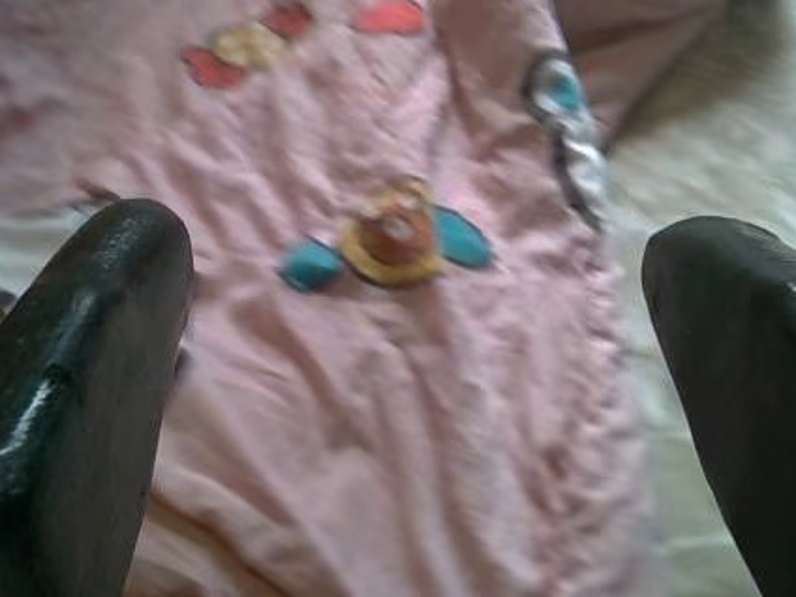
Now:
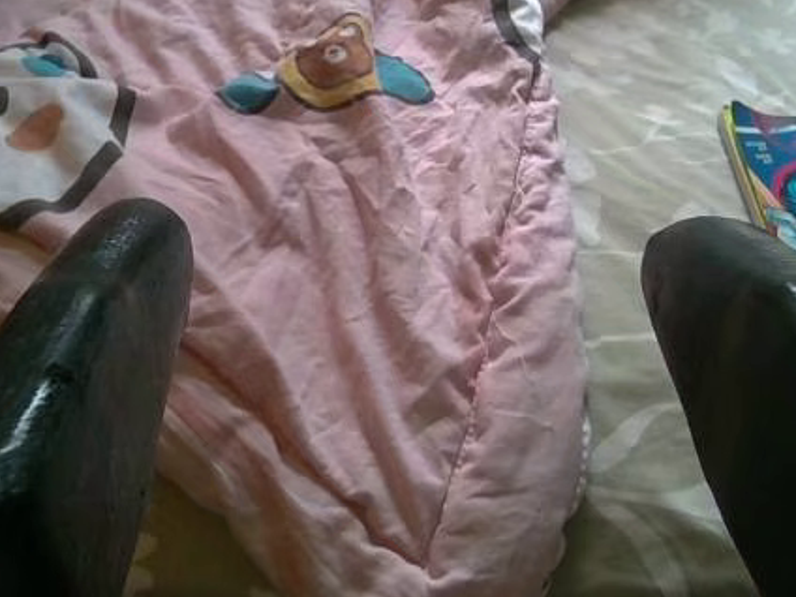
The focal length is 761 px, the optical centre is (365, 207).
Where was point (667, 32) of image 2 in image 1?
[722, 162]
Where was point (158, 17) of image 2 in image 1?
[211, 166]
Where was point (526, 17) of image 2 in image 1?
[587, 176]
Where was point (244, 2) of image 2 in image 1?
[297, 148]
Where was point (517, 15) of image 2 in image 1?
[577, 173]
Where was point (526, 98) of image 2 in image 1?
[588, 268]
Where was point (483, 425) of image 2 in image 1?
out of view
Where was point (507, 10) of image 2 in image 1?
[567, 165]
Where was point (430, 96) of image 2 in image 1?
[489, 258]
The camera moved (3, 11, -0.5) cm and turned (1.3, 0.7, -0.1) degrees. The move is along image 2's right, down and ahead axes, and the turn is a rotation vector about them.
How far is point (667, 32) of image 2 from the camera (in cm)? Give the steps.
Match in image 1: (722, 162)
Lens distortion: small
With the camera's turn undone = (722, 162) rotated by (-1.3, -0.7, 0.1) degrees = (710, 180)
Disparity in y = 180 - 32 = 148 px
Pixels from centre = 180 - 207 = -27 px
Depth = (focal length * move down - pixels from centre * move ahead) / disparity = (761 * 11 - (-27) * (-0.5)) / 148 = (8371 - 13.5) / 148 = 8357.5 / 148 = 56.5 cm
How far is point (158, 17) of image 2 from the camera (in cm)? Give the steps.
Match in image 1: (211, 166)
Lens distortion: small
With the camera's turn undone = (211, 166) rotated by (-1.3, -0.7, 0.1) degrees = (202, 183)
Disparity in y = 183 - 17 = 166 px
Pixels from centre = 183 - 207 = -24 px
Depth = (focal length * move down - pixels from centre * move ahead) / disparity = (761 * 11 - (-24) * (-0.5)) / 166 = (8371 - 12) / 166 = 8359 / 166 = 50.4 cm
